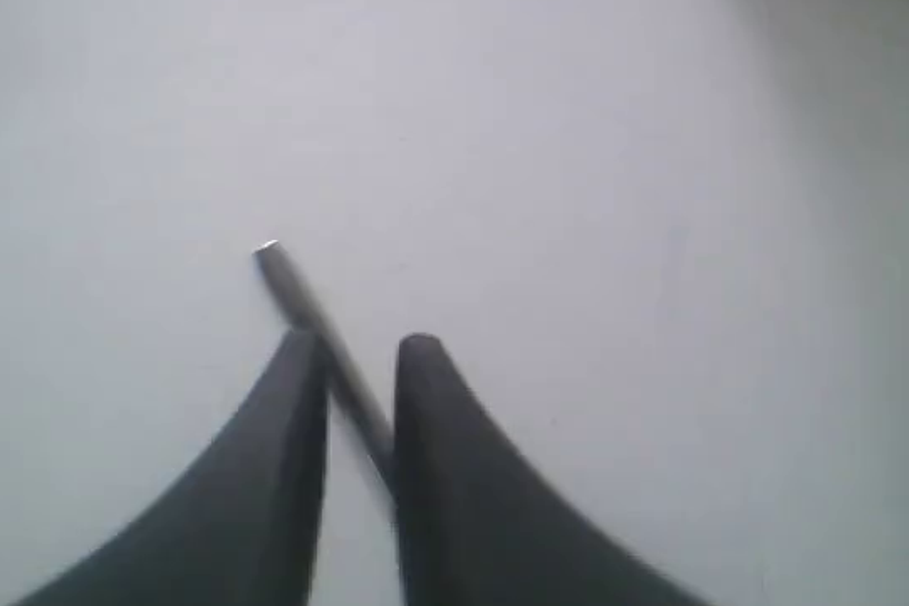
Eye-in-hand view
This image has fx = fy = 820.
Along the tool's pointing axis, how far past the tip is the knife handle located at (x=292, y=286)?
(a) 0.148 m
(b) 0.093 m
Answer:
a
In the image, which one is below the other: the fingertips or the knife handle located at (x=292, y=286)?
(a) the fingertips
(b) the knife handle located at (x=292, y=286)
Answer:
a
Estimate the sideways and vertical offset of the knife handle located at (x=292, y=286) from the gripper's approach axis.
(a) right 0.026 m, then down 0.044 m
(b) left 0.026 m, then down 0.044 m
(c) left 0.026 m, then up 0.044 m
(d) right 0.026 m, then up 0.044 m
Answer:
b
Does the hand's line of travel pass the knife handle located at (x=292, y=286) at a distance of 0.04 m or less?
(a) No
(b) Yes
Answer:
a
